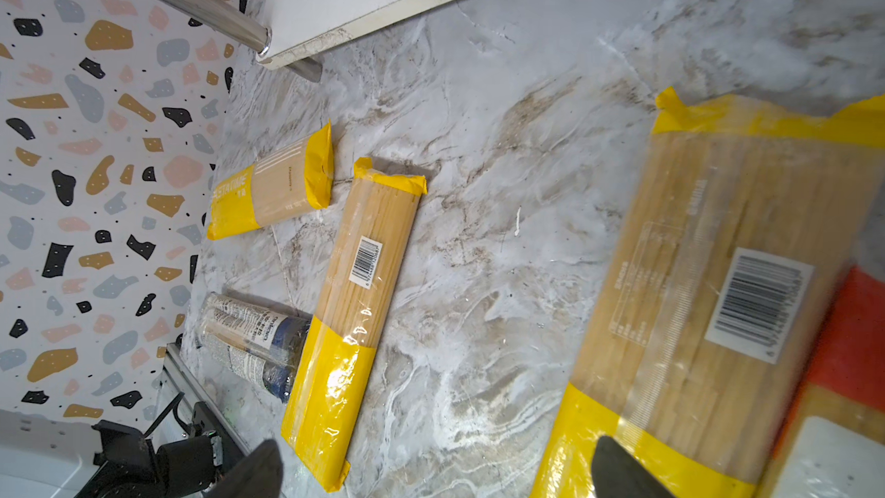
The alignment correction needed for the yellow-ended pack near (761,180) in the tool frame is 139mm to the right and 49mm up.
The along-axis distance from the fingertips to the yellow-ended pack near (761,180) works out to 81mm.
